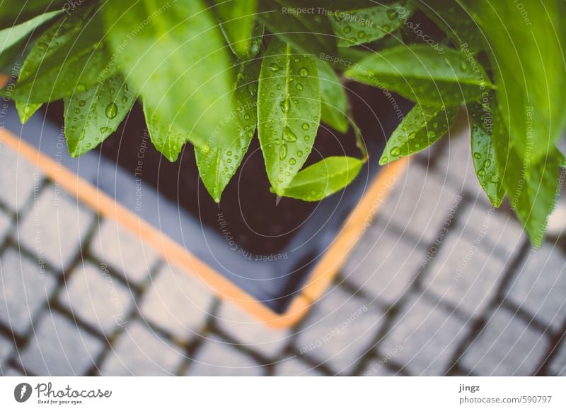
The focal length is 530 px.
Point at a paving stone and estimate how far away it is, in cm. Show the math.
Position in the image: (505, 347)
Opposite edges: (462, 358), (545, 339)
Apparent size = sqrt((545 - 462)^2 + (358 - 339)^2) = 85 px
True size: about 10.5 cm
Depth = focal length * true size / apparent size = 530 * 10.5 / 85 = 65.5 cm
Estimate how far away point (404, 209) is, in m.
0.638
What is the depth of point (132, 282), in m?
0.623
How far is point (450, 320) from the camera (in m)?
0.650
